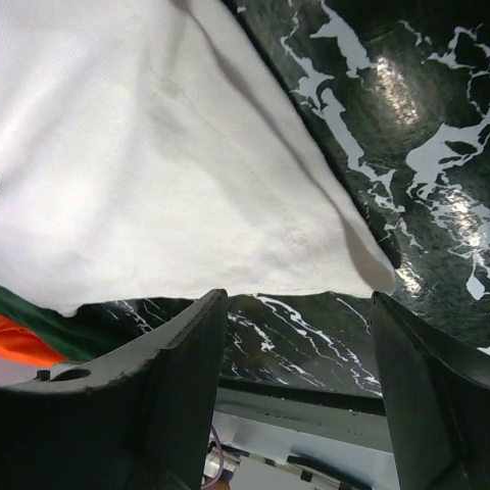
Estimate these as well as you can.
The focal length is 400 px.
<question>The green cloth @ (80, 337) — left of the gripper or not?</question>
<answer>yes</answer>
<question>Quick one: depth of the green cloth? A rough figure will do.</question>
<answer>18 inches</answer>
